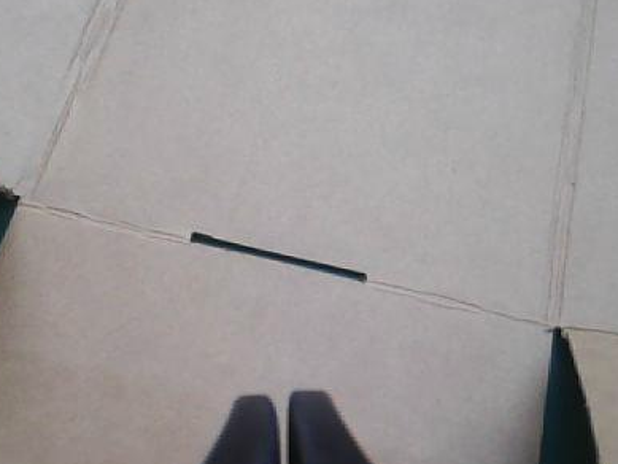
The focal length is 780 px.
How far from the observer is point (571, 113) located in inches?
11.09

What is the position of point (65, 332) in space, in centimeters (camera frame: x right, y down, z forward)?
(-7.6, 3.2, 24.2)

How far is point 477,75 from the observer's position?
28.6cm

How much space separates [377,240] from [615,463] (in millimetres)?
103

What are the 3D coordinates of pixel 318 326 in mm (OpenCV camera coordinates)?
(3, 30, 247)

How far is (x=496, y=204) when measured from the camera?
0.267 meters

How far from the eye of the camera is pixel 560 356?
24.7 cm

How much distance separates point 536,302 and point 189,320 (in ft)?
0.361

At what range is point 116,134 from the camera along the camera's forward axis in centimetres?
27.1

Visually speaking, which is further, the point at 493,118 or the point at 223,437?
the point at 493,118

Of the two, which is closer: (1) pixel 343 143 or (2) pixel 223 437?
(2) pixel 223 437

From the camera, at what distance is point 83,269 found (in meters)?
0.251

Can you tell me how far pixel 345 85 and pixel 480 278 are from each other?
8.5cm

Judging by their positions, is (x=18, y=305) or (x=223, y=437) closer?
(x=223, y=437)

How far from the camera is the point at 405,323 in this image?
249 millimetres

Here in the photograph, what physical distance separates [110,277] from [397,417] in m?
0.100

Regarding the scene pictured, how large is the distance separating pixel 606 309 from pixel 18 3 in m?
0.232

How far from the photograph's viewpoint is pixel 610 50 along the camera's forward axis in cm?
29.2

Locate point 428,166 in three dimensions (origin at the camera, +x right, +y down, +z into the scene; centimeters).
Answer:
(4.1, -2.3, 27.2)

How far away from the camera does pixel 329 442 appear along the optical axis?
0.322ft

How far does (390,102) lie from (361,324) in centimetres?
8.3
